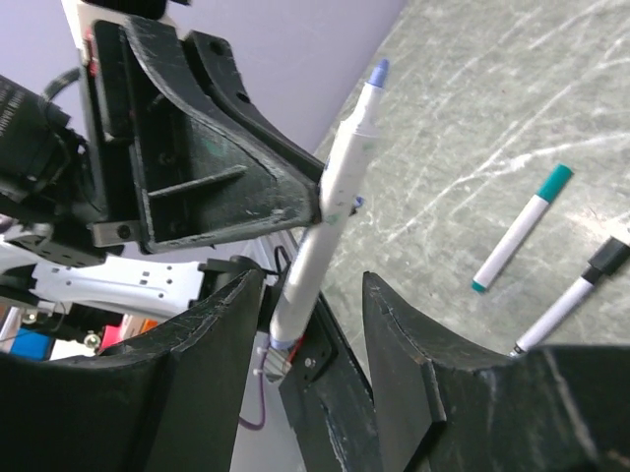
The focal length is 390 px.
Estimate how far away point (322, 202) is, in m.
0.122
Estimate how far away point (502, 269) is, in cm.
32.5
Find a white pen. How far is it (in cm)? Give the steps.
Position in the image: (530, 215)
Endpoints: (475, 289), (566, 167)
Apparent size = √((566 - 475)² + (289 - 167)²) = 152 px
Real size ≈ 12.2 cm
Depth = focal length · real size / apparent size = 390 · 12.2 / 152 = 31.3 cm
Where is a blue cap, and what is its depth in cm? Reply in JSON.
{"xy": [379, 78], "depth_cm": 10.9}
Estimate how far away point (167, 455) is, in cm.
6.9
